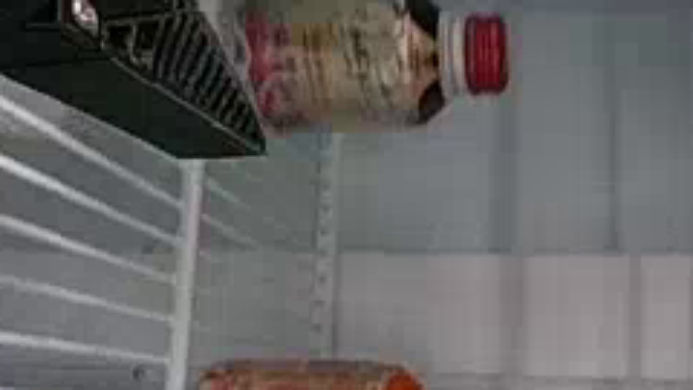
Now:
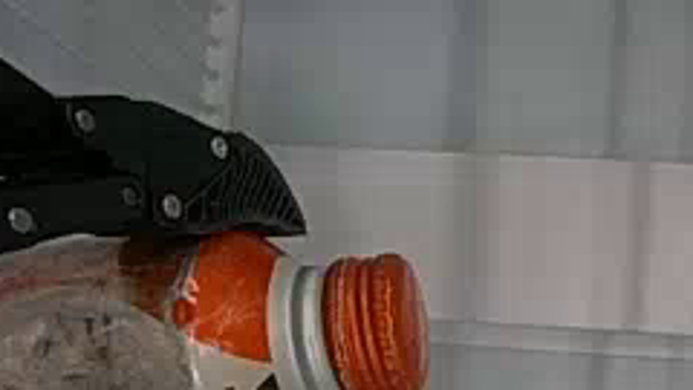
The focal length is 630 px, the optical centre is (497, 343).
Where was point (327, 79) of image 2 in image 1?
[403, 202]
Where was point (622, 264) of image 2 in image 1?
[624, 329]
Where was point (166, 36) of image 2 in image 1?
[294, 184]
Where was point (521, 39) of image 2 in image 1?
[543, 167]
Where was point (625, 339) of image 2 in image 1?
[628, 384]
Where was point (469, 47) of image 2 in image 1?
[505, 175]
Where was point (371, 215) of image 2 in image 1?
[440, 301]
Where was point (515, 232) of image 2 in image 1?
[545, 309]
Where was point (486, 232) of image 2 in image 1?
[524, 310]
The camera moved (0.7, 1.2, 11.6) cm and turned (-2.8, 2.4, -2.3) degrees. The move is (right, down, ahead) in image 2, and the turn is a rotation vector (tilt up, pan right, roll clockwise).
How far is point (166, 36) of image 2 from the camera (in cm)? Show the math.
In image 1: (294, 184)
Lens distortion: small
Corrected for the turn = (294, 184) rotated by (2.8, -2.4, 2.3) degrees = (269, 139)
Disparity in x = 269 − 166 = 103 px
Pixels from centre = 269 − 497 = -228 px
Depth = (focal length × move right − pixels from centre × move ahead) / disparity = (630 × 0.7 − (-228) × 11.6) / 103 = (441 − (-2644.8)) / 103 = 3085.8 / 103 = 30.0 cm
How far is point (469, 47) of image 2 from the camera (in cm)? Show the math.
In image 1: (505, 175)
Lens distortion: small
Corrected for the turn = (505, 175) rotated by (2.8, -2.4, 2.3) degrees = (486, 141)
Disparity in y = 141 − 47 = 94 px
Pixels from centre = 141 − 343 = -202 px
Depth = (focal length × move down − pixels from centre × move ahead) / disparity = (630 × 1.2 − (-202) × 11.6) / 94 = (756 − (-2343.2)) / 94 = 3099.2 / 94 = 33.0 cm
